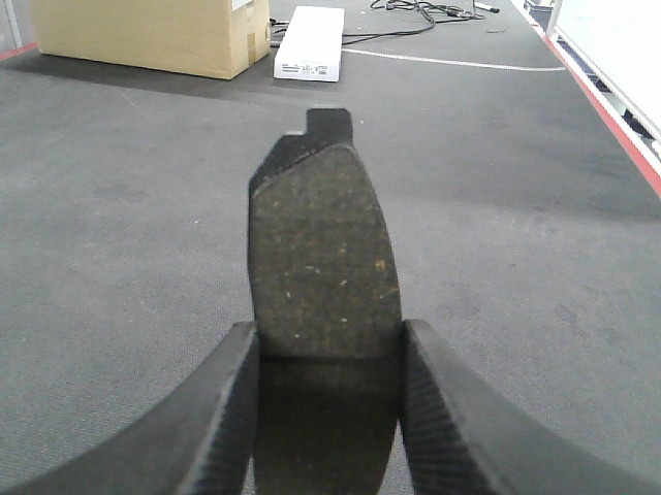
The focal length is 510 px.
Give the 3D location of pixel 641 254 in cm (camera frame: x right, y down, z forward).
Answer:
(37.5, 2.9, 61.7)

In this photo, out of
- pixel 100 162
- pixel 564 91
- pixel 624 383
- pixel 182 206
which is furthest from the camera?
pixel 564 91

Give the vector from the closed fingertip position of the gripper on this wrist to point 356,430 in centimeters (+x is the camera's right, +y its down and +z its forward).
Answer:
(0.7, 1.8, 0.2)

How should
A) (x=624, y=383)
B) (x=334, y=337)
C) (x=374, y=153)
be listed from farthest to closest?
(x=374, y=153) → (x=624, y=383) → (x=334, y=337)

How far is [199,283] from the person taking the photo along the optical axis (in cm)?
52.8

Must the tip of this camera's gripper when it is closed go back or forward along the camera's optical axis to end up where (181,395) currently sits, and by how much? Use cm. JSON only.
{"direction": "back", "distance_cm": 3.7}

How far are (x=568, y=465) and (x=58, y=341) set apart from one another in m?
0.477

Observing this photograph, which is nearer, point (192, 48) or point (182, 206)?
point (182, 206)

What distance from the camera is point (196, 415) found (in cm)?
7.7

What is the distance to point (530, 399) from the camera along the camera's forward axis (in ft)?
1.400

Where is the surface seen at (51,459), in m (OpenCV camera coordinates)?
(-0.196, 0.162, 0.362)

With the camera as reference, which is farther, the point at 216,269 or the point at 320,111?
the point at 216,269

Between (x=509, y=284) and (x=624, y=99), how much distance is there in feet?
2.269

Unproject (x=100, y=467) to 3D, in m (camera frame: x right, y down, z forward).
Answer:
(-0.028, 0.029, 0.062)

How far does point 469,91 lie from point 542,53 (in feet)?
1.471

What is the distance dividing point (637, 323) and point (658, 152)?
1.520ft

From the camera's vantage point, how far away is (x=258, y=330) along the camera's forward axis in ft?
0.370

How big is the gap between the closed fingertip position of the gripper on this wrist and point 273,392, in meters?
0.015

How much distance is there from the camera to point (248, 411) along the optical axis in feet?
0.331

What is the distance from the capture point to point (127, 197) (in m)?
0.663

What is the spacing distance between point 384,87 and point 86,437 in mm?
917

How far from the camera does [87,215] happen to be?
62.3 centimetres

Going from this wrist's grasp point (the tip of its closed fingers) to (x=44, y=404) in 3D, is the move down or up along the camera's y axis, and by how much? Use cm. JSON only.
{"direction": "down", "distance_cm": 10.6}

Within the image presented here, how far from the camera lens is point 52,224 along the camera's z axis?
1.977 ft

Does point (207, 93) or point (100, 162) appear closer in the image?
point (100, 162)

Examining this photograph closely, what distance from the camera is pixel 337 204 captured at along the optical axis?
0.115 metres

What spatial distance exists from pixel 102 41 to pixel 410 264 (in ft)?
2.952
